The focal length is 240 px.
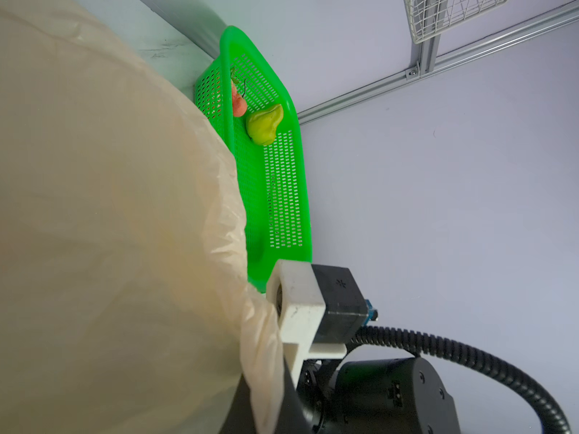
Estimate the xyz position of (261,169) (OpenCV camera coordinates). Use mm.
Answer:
(-66, -100, 546)

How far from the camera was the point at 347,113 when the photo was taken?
77.6cm

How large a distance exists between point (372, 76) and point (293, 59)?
0.838 ft

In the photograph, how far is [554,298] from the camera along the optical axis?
2.019ft

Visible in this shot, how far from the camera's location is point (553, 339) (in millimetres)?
619

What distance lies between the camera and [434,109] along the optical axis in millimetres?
689

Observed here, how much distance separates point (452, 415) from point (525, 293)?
0.623 m

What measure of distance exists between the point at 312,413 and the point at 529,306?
0.705m

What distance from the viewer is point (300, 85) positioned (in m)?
0.659

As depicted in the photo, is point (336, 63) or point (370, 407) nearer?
point (370, 407)

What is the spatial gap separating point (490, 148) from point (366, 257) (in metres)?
0.398

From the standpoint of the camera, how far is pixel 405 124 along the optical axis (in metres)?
0.717

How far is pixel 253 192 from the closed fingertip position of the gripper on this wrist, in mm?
428

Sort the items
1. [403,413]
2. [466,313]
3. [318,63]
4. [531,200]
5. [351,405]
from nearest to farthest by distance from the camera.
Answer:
[403,413]
[351,405]
[318,63]
[531,200]
[466,313]

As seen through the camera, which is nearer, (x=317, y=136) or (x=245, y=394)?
(x=245, y=394)

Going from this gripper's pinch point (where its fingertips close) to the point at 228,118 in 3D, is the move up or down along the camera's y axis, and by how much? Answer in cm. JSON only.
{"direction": "up", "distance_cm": 16.9}

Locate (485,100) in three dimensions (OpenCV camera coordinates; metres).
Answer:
(0.481, -0.271, 0.649)

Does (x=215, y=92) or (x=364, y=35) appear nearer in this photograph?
(x=215, y=92)

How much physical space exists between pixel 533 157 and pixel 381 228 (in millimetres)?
360

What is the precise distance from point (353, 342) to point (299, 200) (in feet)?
1.300

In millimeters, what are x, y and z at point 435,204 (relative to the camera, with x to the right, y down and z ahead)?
(388, -33, 697)

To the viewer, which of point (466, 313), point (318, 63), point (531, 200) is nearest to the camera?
point (318, 63)

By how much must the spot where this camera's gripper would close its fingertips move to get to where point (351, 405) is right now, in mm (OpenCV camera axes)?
(53, 76, 86)

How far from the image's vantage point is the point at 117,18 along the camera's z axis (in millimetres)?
284

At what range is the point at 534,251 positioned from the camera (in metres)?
0.625

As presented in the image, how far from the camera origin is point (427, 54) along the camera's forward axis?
1.954 feet

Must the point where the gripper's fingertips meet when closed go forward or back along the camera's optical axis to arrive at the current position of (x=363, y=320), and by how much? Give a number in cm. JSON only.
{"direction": "forward", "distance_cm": 3.3}
